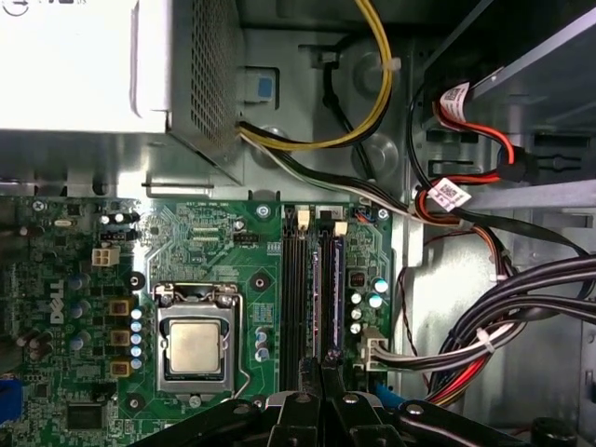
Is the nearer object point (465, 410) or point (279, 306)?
point (279, 306)

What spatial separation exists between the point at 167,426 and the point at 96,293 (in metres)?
0.091

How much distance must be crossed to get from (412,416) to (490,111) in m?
0.155

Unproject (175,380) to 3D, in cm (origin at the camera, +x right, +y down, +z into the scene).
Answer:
(-7.3, 9.1, 21.9)

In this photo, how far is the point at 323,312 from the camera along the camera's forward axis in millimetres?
219

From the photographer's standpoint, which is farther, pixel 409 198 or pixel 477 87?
pixel 409 198

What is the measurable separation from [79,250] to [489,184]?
0.228 m

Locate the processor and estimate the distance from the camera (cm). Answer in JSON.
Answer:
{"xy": [196, 347], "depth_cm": 21.8}

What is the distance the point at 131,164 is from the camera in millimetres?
136

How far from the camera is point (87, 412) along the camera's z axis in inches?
8.68

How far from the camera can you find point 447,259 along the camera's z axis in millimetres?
244

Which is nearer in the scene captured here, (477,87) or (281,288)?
(477,87)

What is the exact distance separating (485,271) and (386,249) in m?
0.076

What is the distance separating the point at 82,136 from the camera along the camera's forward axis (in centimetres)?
8.5

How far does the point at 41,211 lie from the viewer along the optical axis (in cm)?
21.8

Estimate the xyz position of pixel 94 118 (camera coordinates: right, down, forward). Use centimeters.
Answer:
(-4.4, -2.4, 8.0)

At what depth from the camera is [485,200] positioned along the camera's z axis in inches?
5.69

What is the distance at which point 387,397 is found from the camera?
0.669ft
